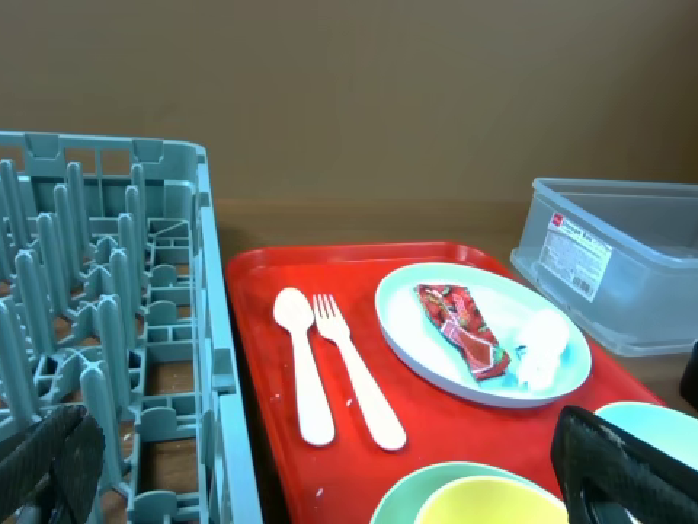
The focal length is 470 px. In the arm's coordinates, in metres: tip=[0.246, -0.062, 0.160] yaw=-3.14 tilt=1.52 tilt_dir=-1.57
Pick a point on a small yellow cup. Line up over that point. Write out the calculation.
Small yellow cup: at (480, 499)
Where the gripper would land: below the picture
Offset right in the picture ≈ 0.076 m
Offset up in the picture ≈ 0.053 m
Picture right, in the arm's axes = (cos(yaw), sin(yaw)) = (cos(-3.14), sin(-3.14)) = (-1.000, -0.002)
Picture up, in the arm's axes = (-sin(yaw), cos(yaw)) = (0.002, -1.000)
Move = offset right × picture right + offset up × picture up = 0.076 × (-1.000, -0.002) + 0.053 × (0.002, -1.000) = (-0.076, -0.053) m
New position = tip + move = (0.246, -0.062) + (-0.076, -0.053) = (0.170, -0.115) m
Distance to move = √((-0.076)² + (-0.053)²) = 0.093 m
Lined up before the move (within 0.02 m)? 0.093 ≥ 0.02, so no
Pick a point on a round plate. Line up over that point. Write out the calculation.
Round plate: at (509, 303)
Where the gripper would land: below the picture
Offset right in the picture ≈ 0.203 m
Offset up in the picture ≈ 0.321 m
Picture right, in the arm's axes = (cos(yaw), sin(yaw)) = (cos(-3.14), sin(-3.14)) = (-1.000, -0.002)
Picture up, in the arm's axes = (-sin(yaw), cos(yaw)) = (0.002, -1.000)
Move = offset right × picture right + offset up × picture up = 0.203 × (-1.000, -0.002) + 0.321 × (0.002, -1.000) = (-0.202, -0.321) m
New position = tip + move = (0.246, -0.062) + (-0.202, -0.321) = (0.044, -0.383) m
Distance to move = √((-0.202)² + (-0.321)²) = 0.379 m
Lined up before the move (within 0.02 m)? 0.379 ≥ 0.02, so no
